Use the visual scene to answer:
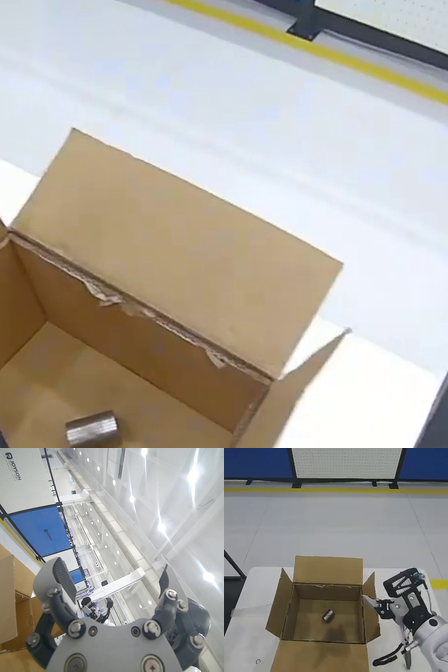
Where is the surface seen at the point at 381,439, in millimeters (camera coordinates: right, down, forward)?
(177, 245, 490)

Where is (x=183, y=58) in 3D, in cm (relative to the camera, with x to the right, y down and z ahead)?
(-17.9, -69.1, 218.5)

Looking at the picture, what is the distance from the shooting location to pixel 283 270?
1.329ft

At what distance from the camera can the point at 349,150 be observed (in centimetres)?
187.3

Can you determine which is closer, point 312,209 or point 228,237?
point 228,237

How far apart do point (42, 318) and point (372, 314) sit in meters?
1.03

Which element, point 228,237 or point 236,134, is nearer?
point 228,237

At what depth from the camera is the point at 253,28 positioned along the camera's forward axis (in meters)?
2.41

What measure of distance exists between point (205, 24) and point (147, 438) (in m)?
2.23

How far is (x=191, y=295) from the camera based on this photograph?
406 millimetres

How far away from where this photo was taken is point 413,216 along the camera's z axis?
1.65 meters

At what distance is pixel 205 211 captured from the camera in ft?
1.43

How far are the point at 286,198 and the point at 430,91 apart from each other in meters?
1.02

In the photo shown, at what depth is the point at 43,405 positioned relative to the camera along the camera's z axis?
1.620ft

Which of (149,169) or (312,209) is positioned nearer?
(149,169)

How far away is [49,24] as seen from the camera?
2.26 m

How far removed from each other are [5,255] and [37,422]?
0.597ft

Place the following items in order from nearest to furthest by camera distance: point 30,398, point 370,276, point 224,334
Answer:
point 224,334, point 30,398, point 370,276

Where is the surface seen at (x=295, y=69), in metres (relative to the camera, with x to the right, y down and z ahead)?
(0.311, -0.663, 2.215)

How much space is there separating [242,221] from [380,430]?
0.29 meters

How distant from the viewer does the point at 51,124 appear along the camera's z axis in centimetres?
179.8

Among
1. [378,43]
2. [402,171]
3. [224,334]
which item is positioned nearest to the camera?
[224,334]

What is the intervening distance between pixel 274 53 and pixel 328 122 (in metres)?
0.52
